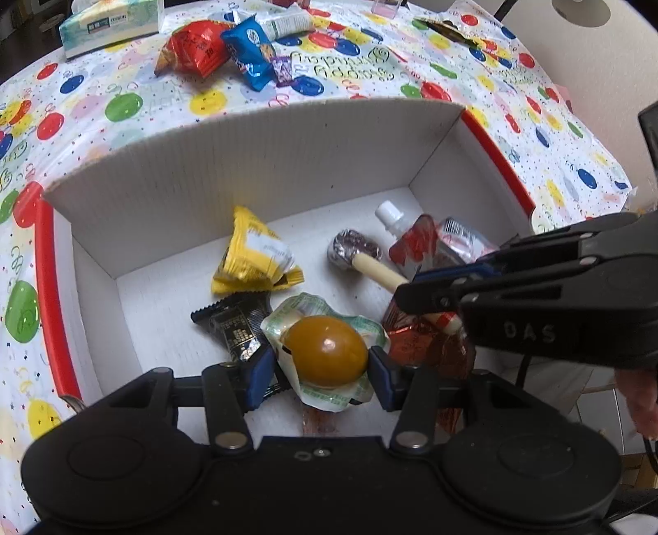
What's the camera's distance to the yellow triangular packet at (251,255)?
about 6.6 inches
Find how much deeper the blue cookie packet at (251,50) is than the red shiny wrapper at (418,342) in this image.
about 2.7 inches
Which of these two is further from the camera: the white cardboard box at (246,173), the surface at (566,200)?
the surface at (566,200)
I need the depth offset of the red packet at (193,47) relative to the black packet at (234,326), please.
about 2.3 inches
